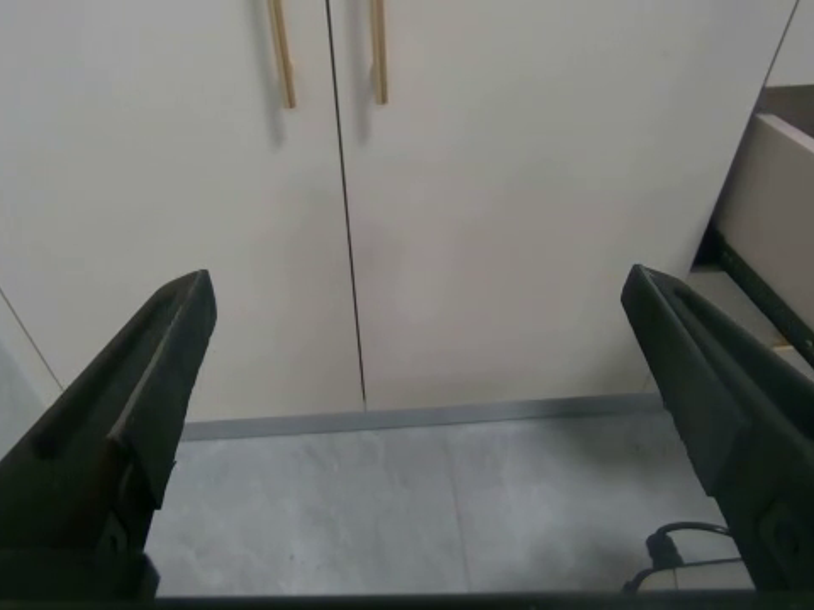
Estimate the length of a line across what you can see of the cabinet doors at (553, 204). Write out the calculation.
Physical size ≈ 40.5 cm
Endpoints: (350, 204), (713, 204)
Apparent size = 713 - 350 = 363 px
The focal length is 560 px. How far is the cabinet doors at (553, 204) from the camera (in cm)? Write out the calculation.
Depth = focal length · physical size / apparent size = 560 · 40.5 / 363 = 62.5 cm
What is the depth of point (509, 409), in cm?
90.6
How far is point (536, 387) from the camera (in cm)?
80.2
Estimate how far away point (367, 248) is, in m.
0.631
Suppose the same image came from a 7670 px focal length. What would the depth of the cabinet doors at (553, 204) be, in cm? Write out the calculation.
Depth = focal length · physical size / apparent size = 7670 · 40.5 / 363 = 855.7 cm
